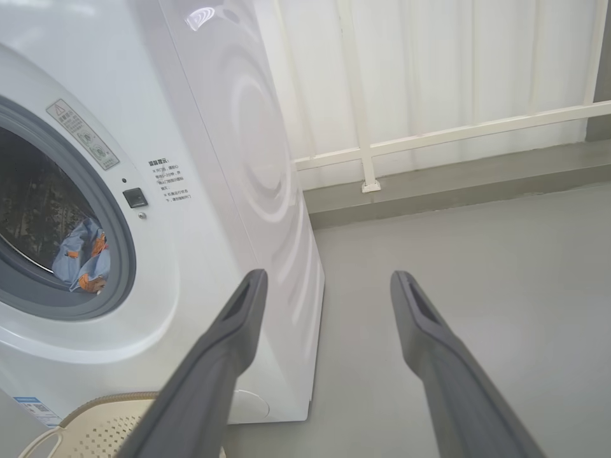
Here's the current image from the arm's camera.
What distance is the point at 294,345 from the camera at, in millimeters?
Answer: 534 mm
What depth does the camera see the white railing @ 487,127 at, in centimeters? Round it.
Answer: 114 cm
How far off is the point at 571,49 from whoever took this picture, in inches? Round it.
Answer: 40 in
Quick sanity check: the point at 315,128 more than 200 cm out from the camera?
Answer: no
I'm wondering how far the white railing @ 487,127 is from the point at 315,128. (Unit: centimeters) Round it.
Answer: 65 cm
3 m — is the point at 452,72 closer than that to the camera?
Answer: yes
